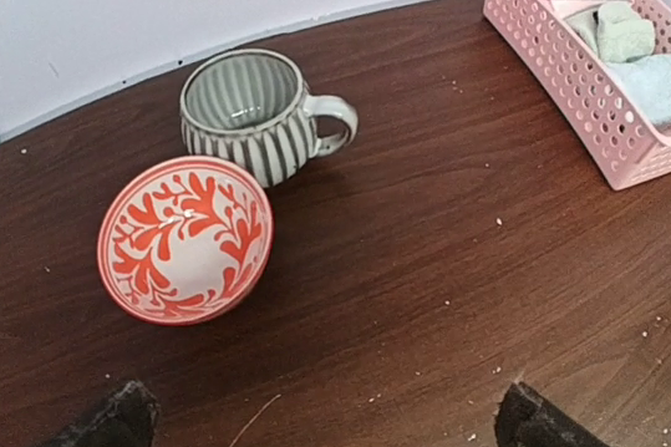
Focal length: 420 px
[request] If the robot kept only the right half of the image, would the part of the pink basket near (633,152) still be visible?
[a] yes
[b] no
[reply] a
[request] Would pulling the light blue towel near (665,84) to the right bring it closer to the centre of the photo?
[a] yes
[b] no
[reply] b
